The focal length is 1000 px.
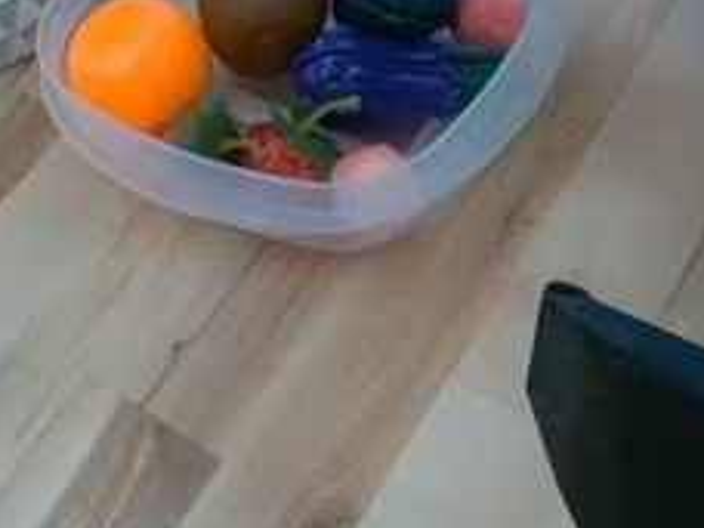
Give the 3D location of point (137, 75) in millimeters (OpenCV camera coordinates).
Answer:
(-73, -64, 333)

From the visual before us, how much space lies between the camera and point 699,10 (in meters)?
0.40

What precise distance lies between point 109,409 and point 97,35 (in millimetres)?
129

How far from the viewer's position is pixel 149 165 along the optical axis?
1.020 feet

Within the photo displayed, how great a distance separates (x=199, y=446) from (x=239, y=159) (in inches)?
3.72

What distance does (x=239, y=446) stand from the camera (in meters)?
0.31

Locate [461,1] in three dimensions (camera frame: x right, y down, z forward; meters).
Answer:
(0.038, -0.095, 0.368)

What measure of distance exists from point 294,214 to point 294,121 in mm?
47

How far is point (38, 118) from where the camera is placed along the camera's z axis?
15.33 inches

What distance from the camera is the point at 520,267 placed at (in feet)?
1.13

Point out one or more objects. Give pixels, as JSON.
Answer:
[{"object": "clear tupperware", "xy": [310, 63]}]

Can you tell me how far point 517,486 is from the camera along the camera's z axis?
1.004 feet

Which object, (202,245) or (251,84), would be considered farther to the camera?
(251,84)

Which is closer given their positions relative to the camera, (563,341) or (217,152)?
(563,341)

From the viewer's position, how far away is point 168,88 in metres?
0.34

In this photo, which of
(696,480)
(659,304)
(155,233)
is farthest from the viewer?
(155,233)

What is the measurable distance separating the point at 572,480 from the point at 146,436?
0.756 ft

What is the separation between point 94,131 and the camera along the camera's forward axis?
31.7 cm
